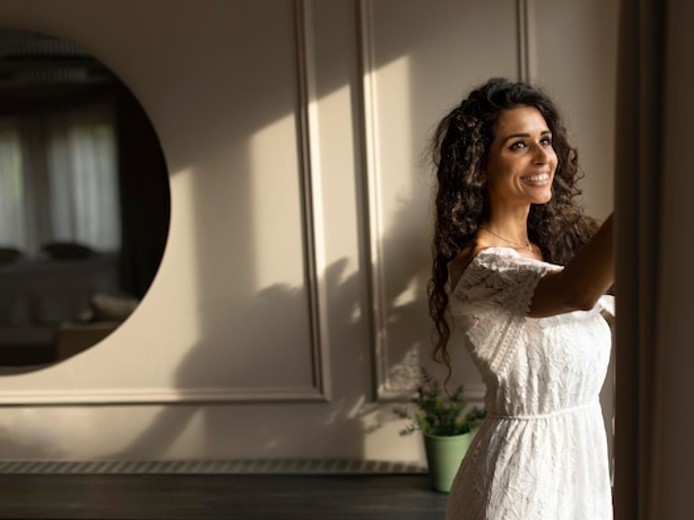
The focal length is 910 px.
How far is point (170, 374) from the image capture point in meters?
2.86

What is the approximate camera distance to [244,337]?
2817 millimetres

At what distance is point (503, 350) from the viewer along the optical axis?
5.17ft

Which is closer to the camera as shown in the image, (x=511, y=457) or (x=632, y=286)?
(x=632, y=286)

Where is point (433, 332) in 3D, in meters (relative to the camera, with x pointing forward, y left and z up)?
(2.66, -0.25, -0.21)

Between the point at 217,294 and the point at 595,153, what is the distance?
120 cm

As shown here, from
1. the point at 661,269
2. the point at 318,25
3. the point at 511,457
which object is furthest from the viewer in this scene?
the point at 318,25

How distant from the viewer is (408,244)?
269 centimetres

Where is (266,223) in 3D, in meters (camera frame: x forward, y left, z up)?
(2.75, 0.24, 0.11)

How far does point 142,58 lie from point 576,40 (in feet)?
4.20

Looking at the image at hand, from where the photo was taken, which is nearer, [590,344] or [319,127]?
[590,344]

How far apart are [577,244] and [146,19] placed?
1.53 meters

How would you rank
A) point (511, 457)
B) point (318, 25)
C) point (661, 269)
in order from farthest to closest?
point (318, 25), point (511, 457), point (661, 269)

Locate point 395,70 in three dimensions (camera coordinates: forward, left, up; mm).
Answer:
(2624, -141, 549)

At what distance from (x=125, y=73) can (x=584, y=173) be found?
140 cm

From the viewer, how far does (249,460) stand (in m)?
2.85

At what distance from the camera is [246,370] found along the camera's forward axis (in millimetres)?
2829

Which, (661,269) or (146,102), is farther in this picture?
(146,102)

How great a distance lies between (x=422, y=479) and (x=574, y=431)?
1.11 m

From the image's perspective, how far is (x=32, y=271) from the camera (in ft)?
9.59

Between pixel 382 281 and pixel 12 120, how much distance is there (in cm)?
127

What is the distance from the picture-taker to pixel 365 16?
261 centimetres

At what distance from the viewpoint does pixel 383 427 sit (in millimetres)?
2765
